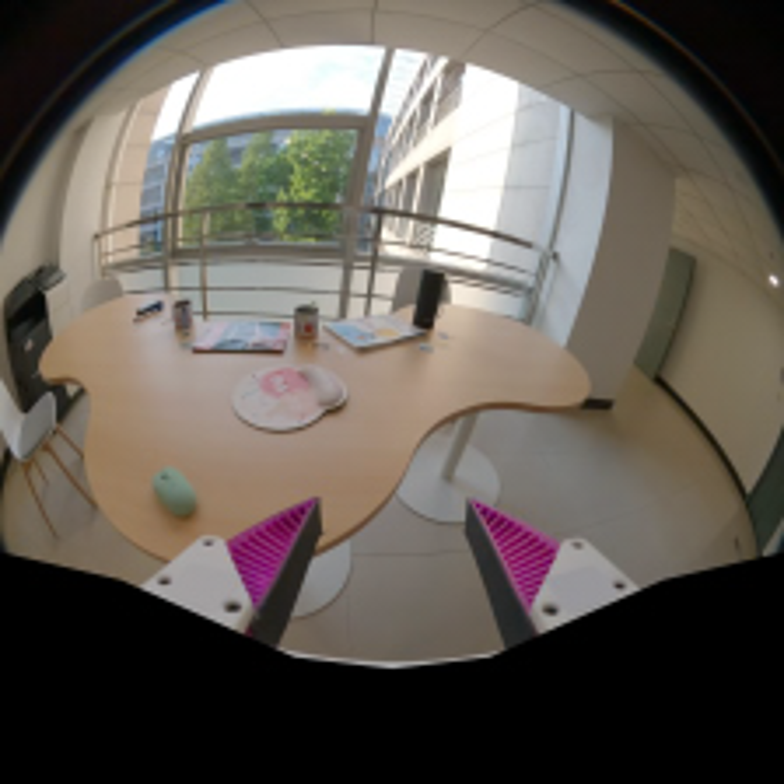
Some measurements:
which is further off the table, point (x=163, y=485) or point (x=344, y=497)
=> point (x=163, y=485)
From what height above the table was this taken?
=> 0.387 m
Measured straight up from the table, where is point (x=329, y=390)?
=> 0.021 m
